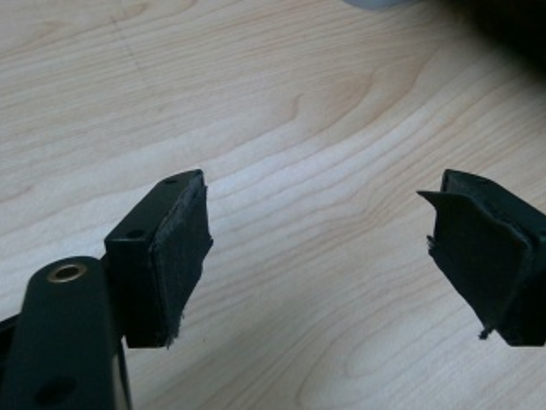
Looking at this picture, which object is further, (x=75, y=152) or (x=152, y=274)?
(x=75, y=152)

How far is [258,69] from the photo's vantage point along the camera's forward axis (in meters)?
0.21

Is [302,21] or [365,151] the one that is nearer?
[365,151]

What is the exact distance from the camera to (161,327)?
79 mm

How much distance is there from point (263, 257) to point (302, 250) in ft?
0.06

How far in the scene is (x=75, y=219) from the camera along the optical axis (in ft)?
0.53

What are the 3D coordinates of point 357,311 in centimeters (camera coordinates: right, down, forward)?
(3.6, 4.5, 15.5)

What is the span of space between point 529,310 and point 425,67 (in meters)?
0.19

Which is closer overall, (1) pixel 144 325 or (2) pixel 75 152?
(1) pixel 144 325

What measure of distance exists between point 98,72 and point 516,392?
0.24 metres

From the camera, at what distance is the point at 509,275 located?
0.07m

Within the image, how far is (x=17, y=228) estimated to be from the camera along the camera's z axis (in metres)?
0.16

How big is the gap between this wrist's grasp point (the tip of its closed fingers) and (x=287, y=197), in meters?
0.07

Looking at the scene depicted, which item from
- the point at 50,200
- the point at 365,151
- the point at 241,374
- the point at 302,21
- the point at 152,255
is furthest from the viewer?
the point at 302,21

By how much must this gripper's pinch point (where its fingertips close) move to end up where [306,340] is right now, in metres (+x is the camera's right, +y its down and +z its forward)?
(0.002, 0.059, 0.041)

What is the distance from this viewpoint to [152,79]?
0.20 meters

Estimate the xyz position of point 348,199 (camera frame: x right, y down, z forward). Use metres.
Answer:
(0.037, -0.003, 0.179)

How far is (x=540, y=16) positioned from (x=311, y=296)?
11.26 inches

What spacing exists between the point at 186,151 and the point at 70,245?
64mm

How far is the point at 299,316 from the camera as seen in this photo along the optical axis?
152mm

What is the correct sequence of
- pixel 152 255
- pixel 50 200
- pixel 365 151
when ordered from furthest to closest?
pixel 365 151 > pixel 50 200 > pixel 152 255

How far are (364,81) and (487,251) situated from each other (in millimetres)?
159

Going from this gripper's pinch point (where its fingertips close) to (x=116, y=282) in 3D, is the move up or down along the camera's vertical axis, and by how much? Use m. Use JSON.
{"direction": "down", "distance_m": 0.020}

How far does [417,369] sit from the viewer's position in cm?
14.7

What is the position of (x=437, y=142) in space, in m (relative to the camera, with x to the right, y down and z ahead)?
(0.092, -0.035, 0.201)

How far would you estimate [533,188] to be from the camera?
195 mm

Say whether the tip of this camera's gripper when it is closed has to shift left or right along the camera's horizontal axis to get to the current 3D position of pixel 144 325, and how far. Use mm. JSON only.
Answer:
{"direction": "left", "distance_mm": 39}
